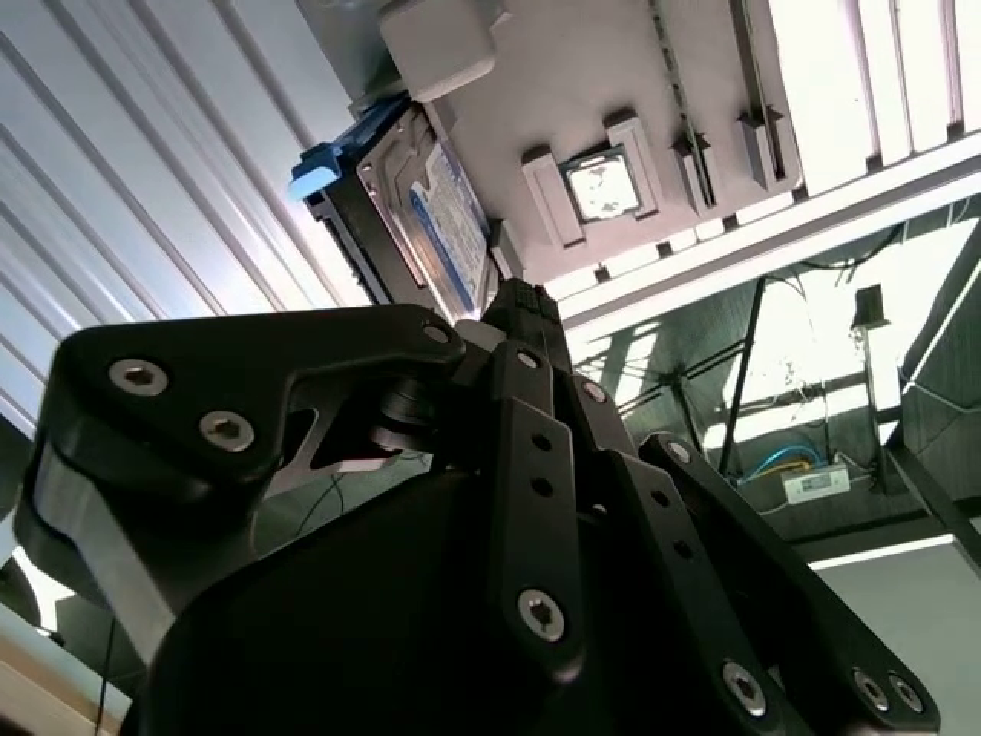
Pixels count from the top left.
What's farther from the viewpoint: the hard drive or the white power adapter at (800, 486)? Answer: The white power adapter.
